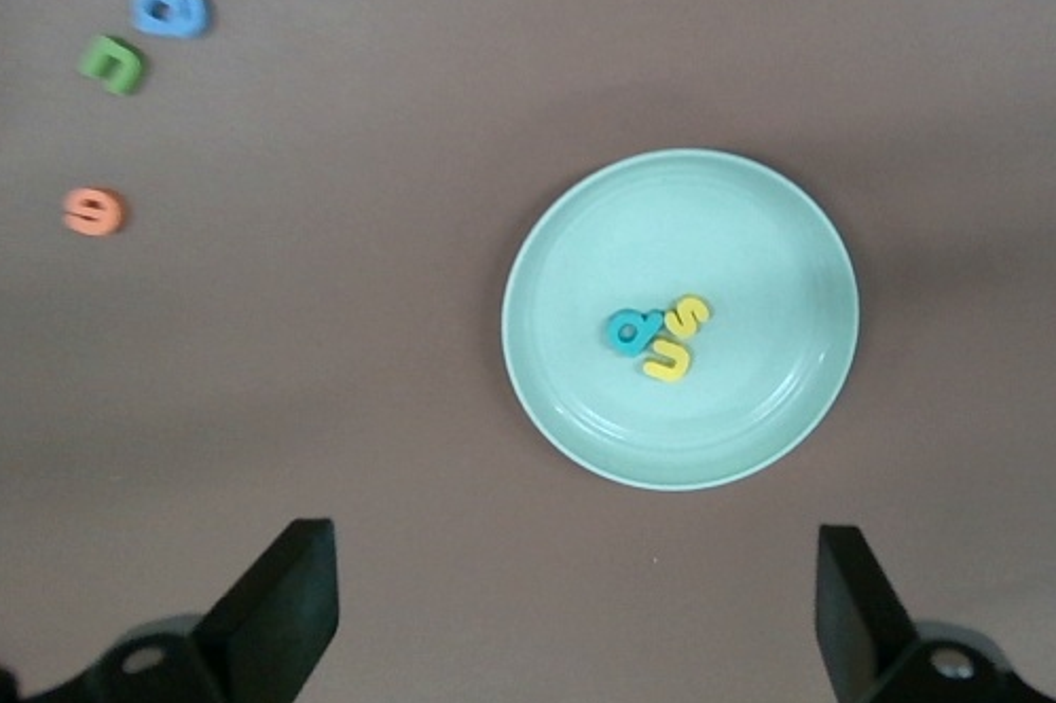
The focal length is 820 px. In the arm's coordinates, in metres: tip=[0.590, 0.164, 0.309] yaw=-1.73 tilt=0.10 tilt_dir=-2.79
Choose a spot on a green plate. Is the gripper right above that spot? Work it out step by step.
Green plate: at (686, 221)
Spot straight below the gripper: (587, 244)
Error right in the picture: about 0.056 m
Error up in the picture: about 0.012 m
Picture right, in the arm's axes = (cos(yaw), sin(yaw)) = (cos(-1.73), sin(-1.73)) = (-0.159, -0.987)
Picture up, in the arm's axes = (-sin(yaw), cos(yaw)) = (0.987, -0.159)
Move = error right * picture right + error up * picture up = 0.056 * (-0.159, -0.987) + 0.012 * (0.987, -0.159) = (0.003, -0.057) m
Target = tip + move = (0.590, 0.164) + (0.003, -0.057) = (0.593, 0.107) m
Distance to move = sqrt(0.003^2 + (-0.057)^2) = 0.057 m
Lined up (within 0.02 m)? 0.057 >= 0.02, so no
